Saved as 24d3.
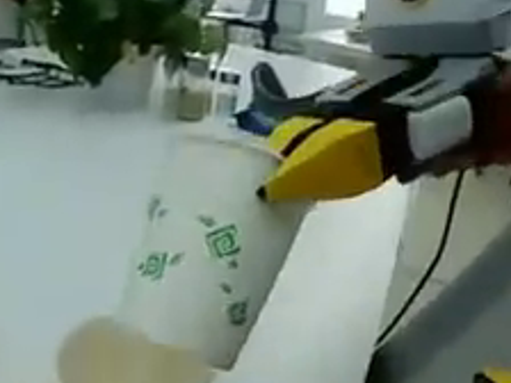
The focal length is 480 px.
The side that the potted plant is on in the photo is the left.
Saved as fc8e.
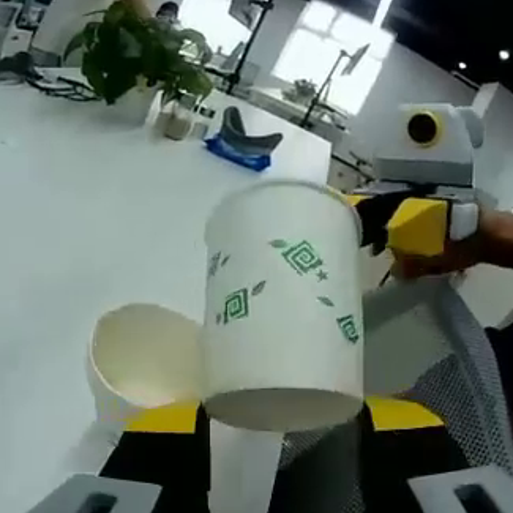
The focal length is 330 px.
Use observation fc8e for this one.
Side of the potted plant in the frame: left.
